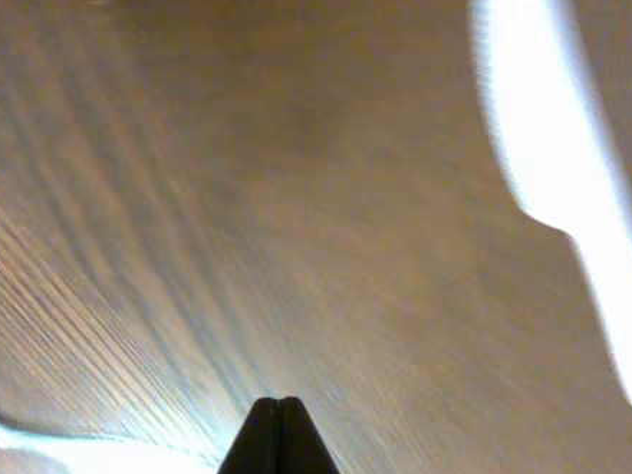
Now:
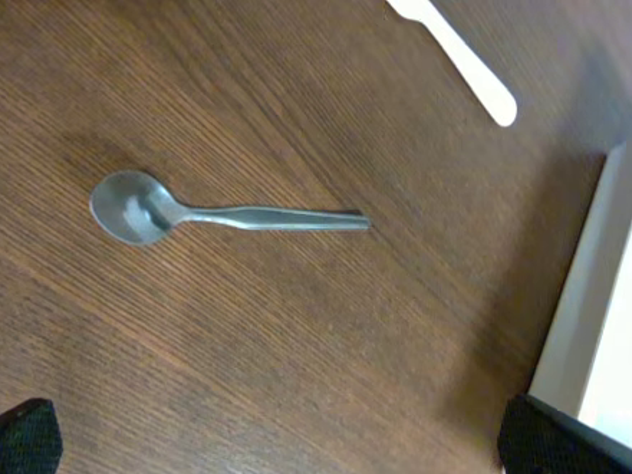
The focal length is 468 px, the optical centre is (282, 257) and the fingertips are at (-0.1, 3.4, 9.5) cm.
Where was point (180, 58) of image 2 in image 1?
[68, 225]
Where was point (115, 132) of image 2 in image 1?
out of view
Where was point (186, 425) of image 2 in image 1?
out of view
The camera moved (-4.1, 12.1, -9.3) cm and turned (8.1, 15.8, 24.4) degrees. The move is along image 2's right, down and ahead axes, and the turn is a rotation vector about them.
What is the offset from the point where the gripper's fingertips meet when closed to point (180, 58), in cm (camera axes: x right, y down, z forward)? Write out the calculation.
Same point in image 1: (68, 225)
Lens distortion: small
Corrected for the turn = (68, 225) rotated by (-8.1, -15.8, -24.4) degrees = (-94, 432)
Shift in y = 432 - 58 = 374 px
Pixels from centre = 432 - 257 = 175 px
Depth = (focal length · move down - pixels from centre · move ahead) / shift = (468 · 12.1 - 175 · (-9.3)) / 374 = (5662.8 - (-1627.5)) / 374 = 7290.3 / 374 = 19.5 cm
Right of the camera = (x - centre x) · depth / focal length = (180 - 282) · 19.5 / 468 = -4.2 cm
Down from the camera = (y - centre y) · depth / focal length = (58 - 257) · 19.5 / 468 = -8.3 cm
Offset = (right, down, depth) - fingertips = (-4.2, -8.3, 19.5) - (-0.1, 3.4, 9.5) = (-4.1, -11.7, 10.0) cm
Between the fingers? no
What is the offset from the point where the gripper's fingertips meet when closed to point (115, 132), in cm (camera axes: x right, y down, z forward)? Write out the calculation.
Same point in image 1: out of view, so can't triangulate
Depth by eye ≈ 18.0 cm
Right of the camera = (x - centre x) · depth / focal length = (115 - 282) · 18.0 / 468 = -6.4 cm
Down from the camera = (y - centre y) · depth / focal length = (132 - 257) · 18.0 / 468 = -4.8 cm
Offset = (right, down, depth) - fingertips = (-6.4, -4.8, 18.0) - (-0.1, 3.4, 9.5) = (-6.3, -8.2, 8.5) cm
Between the fingers? no
